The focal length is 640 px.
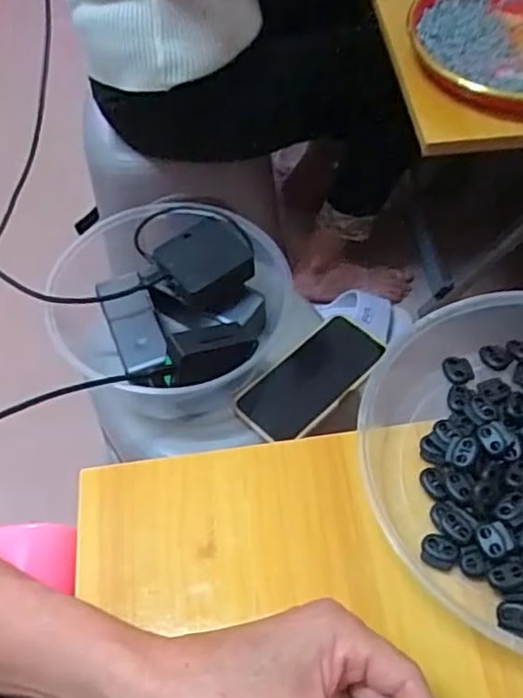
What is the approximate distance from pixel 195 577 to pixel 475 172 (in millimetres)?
799

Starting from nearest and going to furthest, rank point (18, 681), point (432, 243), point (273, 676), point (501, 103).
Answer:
point (273, 676), point (18, 681), point (501, 103), point (432, 243)

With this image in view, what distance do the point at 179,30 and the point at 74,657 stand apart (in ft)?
2.221

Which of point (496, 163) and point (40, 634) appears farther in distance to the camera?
point (496, 163)

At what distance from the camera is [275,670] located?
10.58 inches

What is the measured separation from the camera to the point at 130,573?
37.8cm

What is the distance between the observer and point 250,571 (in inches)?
14.53

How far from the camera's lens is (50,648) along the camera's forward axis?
0.945 feet

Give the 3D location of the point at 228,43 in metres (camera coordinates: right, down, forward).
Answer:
(-0.038, -0.364, 0.789)

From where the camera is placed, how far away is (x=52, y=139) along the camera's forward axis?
1.282 metres

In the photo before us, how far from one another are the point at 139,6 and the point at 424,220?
0.521m

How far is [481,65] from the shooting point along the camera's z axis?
0.644 metres

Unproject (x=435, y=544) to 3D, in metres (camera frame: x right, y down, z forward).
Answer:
(0.101, 0.112, 0.363)

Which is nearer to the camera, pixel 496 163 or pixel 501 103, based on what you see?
pixel 501 103

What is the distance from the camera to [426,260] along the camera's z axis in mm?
1068

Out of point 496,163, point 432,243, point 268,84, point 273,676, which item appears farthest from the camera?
point 432,243

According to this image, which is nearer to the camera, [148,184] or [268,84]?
[268,84]

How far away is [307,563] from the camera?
0.367 metres

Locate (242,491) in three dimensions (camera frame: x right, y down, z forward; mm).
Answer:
(-12, 87, 391)

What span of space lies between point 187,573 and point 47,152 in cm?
113.7

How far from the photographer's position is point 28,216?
1494 mm

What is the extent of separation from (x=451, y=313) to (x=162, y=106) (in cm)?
54.9
